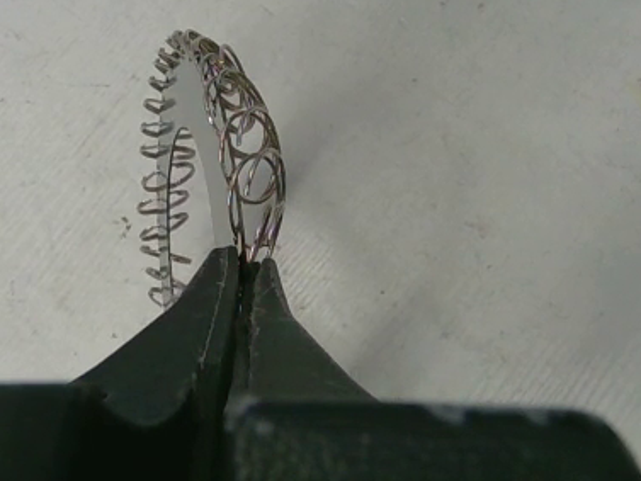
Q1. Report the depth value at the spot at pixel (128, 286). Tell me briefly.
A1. About 33.9 centimeters.

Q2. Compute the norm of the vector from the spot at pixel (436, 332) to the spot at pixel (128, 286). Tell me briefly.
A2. Roughly 15.4 centimeters.

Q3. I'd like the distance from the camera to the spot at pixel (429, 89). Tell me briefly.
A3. Maybe 32.9 centimeters.

